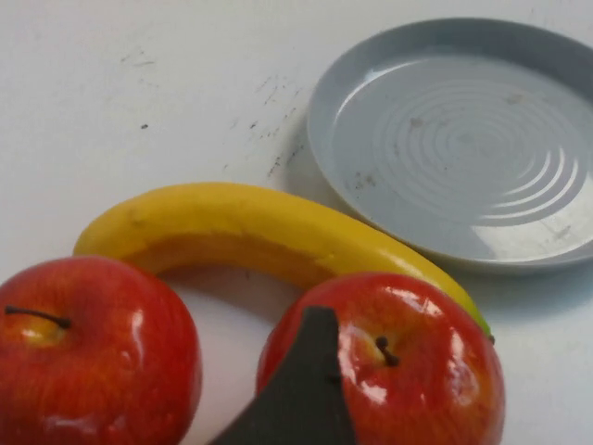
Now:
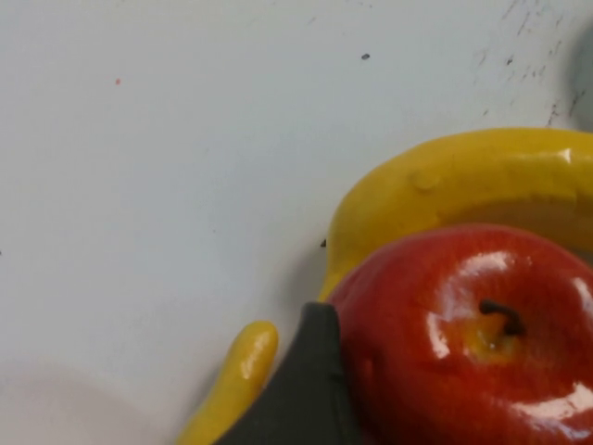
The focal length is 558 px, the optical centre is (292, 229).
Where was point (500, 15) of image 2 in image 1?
[254, 89]
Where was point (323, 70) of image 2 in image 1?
[113, 138]
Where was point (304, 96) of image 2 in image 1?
[95, 159]
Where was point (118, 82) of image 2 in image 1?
out of view
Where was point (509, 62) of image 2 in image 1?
[252, 126]
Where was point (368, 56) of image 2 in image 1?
[147, 126]
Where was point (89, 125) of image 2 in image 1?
out of view
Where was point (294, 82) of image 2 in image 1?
[89, 148]
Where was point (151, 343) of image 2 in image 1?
out of view
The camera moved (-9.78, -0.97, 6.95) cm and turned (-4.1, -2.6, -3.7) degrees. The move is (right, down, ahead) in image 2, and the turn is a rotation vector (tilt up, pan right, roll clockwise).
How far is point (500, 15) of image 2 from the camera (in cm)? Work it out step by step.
Match in image 1: (254, 89)
Lens distortion: small
Corrected for the turn = (254, 89) rotated by (4.1, 2.6, 3.7) degrees = (289, 45)
Disparity in x = 289 - 500 = -211 px
Pixels from centre = 289 - 292 = -3 px
Depth = (focal length · move right - pixels from centre · move ahead) / disparity = (558 · (-9.78) - (-3) · 6.95) / (-211) = (-5457.24 - (-20.85)) / (-211) = -5436.39 / (-211) = 25.8 cm
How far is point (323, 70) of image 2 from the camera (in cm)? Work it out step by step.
Match in image 1: (113, 138)
Lens distortion: small
Corrected for the turn = (113, 138) rotated by (4.1, 2.6, 3.7) degrees = (146, 87)
Disparity in x = 146 - 323 = -177 px
Pixels from centre = 146 - 292 = -146 px
Depth = (focal length · move right - pixels from centre · move ahead) / disparity = (558 · (-9.78) - (-146) · 6.95) / (-177) = (-5457.24 - (-1014.7)) / (-177) = -4442.54 / (-177) = 25.1 cm
